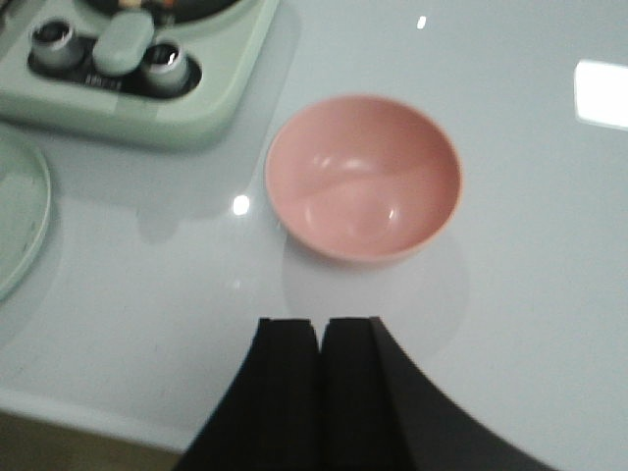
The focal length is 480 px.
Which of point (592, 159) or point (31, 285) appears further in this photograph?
point (592, 159)

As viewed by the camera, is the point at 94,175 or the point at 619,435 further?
the point at 94,175

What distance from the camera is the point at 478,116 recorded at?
0.437 meters

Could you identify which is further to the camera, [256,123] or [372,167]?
[256,123]

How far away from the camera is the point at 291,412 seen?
3.45 inches

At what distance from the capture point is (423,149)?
35.8 cm

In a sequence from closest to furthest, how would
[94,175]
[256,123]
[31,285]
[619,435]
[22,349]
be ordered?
[619,435] → [22,349] → [31,285] → [94,175] → [256,123]

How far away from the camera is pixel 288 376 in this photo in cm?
9.8

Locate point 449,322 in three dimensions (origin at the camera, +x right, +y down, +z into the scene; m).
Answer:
(0.097, 0.068, 0.338)

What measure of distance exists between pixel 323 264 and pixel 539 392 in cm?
16.5

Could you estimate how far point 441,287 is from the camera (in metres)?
0.351

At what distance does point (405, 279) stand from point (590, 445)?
5.92 inches

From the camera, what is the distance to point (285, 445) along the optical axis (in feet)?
0.260

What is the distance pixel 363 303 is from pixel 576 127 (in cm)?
25.8

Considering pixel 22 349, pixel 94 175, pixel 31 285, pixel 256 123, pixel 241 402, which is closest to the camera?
pixel 241 402

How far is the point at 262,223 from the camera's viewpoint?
0.378 meters

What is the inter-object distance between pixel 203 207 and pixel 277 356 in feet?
0.958

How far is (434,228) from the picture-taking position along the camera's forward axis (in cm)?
31.3

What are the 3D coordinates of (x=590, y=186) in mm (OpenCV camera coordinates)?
(228, -30, 398)

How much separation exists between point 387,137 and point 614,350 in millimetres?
216

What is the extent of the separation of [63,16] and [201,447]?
1.395ft

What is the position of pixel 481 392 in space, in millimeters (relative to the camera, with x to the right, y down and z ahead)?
(110, 109, 314)

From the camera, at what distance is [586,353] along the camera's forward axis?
32.8 centimetres
